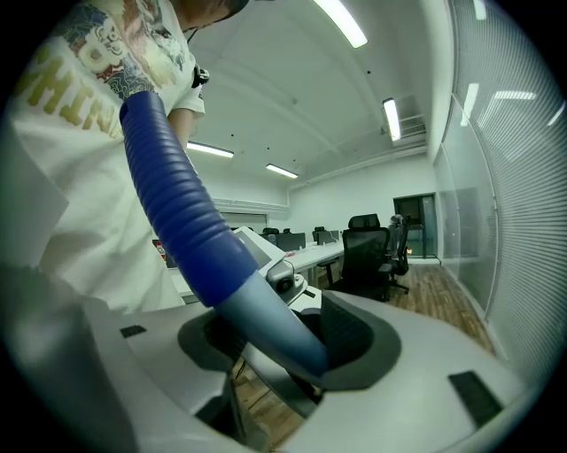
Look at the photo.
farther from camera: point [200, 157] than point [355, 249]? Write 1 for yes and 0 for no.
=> 1
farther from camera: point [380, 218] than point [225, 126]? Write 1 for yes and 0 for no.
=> 1
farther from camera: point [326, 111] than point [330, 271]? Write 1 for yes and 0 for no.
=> 1
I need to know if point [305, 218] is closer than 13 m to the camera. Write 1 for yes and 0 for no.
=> 1
